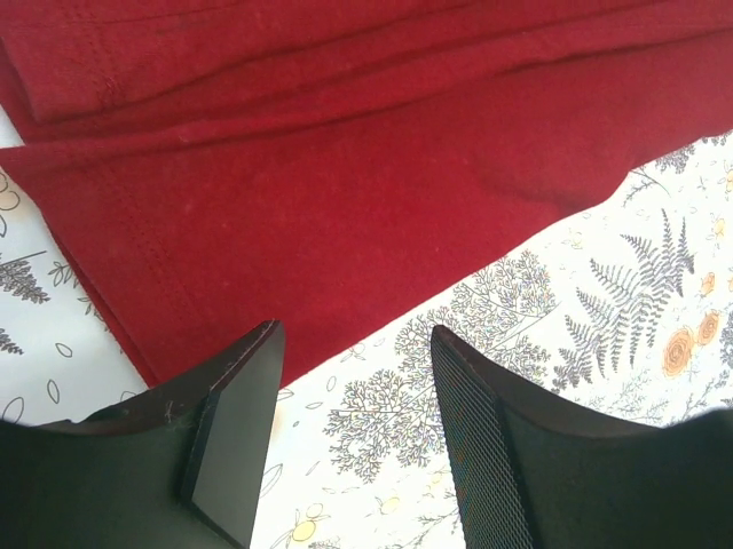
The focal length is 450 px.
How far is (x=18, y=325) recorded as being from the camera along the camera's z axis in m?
0.145

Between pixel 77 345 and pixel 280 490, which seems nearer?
pixel 77 345

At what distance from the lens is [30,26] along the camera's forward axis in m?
0.125

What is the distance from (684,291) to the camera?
0.323 m

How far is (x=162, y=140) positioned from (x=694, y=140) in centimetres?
30.7

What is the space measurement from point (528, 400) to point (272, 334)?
7.6cm

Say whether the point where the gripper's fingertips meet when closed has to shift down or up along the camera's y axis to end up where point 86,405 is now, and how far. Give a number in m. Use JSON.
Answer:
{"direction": "down", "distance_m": 0.027}

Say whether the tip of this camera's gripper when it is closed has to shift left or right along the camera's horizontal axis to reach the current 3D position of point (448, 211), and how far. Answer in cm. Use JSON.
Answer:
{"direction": "right", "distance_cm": 4.4}

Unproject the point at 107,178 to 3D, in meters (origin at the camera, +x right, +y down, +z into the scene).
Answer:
(-0.082, -0.033, 0.146)

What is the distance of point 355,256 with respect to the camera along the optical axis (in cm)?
19.5

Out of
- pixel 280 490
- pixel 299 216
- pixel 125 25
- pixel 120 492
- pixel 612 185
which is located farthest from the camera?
pixel 612 185

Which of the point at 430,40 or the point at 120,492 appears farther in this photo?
the point at 430,40

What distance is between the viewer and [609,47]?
230mm

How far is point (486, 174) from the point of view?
0.712ft

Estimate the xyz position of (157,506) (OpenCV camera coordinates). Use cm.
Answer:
(-2.8, 3.2, 6.2)

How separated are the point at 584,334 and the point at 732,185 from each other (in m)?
0.172

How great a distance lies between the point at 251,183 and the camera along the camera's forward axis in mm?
168

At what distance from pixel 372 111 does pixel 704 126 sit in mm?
233

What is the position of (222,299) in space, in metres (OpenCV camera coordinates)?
(-0.052, 0.008, 0.173)

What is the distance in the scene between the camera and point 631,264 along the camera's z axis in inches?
11.35

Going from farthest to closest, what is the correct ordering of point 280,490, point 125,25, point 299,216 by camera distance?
point 280,490
point 299,216
point 125,25

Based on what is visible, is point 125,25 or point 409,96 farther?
point 409,96

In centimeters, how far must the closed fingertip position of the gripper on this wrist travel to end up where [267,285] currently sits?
4.9

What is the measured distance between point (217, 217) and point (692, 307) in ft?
1.144

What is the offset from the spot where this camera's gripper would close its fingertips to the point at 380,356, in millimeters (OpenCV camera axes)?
(12, 19, 64)

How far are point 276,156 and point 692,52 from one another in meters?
0.259

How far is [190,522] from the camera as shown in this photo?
0.073 meters
